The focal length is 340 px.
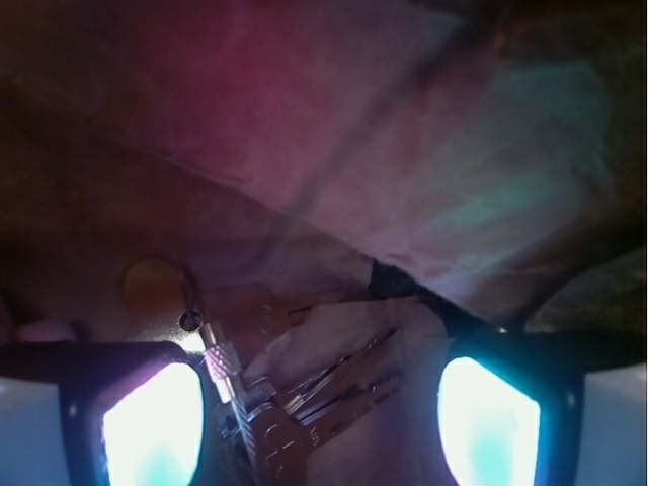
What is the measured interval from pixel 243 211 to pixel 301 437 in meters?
0.066

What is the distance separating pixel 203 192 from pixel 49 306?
0.170 feet

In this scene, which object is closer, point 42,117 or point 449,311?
point 42,117

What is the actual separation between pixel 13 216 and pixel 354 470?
0.118 metres

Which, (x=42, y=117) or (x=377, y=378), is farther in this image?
(x=377, y=378)

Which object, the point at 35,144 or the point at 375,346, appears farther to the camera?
the point at 375,346

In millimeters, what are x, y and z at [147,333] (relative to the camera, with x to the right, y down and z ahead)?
(-44, 23, 89)

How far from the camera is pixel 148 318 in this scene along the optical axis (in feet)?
0.298

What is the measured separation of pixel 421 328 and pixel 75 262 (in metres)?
0.102

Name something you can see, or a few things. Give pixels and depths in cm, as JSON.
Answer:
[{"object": "round tag", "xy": [152, 282], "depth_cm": 9.3}, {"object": "silver keys", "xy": [294, 405], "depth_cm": 9.2}, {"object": "knurled barrel fitting", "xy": [216, 358], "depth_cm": 9.2}]

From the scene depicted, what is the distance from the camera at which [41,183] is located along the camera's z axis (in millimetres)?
79

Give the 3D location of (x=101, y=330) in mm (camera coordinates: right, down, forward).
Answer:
(-55, 22, 86)

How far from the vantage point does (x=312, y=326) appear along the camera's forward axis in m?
0.101

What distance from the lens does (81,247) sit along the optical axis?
8.9cm

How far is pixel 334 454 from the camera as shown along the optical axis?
9.5 centimetres

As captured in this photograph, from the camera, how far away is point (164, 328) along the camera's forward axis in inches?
3.61

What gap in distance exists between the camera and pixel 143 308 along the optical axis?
91 mm

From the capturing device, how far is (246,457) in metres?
0.085
